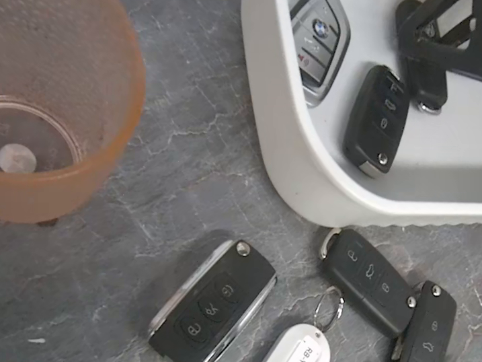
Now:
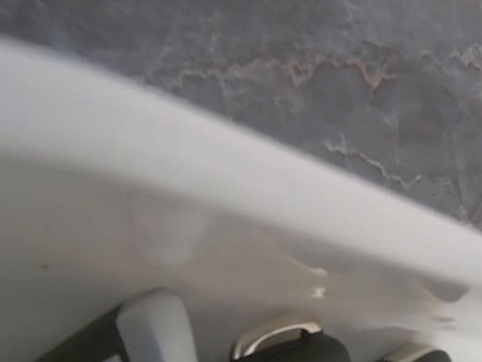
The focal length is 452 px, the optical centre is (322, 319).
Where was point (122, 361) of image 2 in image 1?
out of view
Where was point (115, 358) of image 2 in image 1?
out of view
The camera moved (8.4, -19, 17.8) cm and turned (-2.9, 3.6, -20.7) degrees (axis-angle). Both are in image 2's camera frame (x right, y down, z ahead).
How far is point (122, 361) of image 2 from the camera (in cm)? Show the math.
In image 1: out of view, so can't triangulate
Depth ≈ 7.9 cm
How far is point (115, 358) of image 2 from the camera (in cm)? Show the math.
In image 1: out of view, so can't triangulate
Depth ≈ 7.8 cm
